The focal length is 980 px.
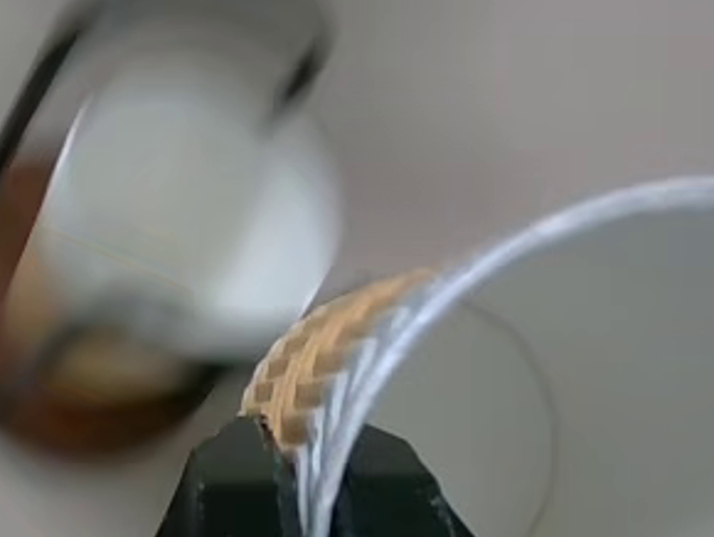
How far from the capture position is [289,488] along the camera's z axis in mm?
74

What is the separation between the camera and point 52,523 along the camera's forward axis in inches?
11.35

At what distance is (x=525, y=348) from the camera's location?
14.4cm

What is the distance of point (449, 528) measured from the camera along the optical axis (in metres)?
0.073

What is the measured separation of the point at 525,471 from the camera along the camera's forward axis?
0.155 metres

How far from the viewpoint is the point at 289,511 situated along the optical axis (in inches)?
2.81

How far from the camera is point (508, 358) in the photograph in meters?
0.146

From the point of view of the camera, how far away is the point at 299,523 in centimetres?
7.1
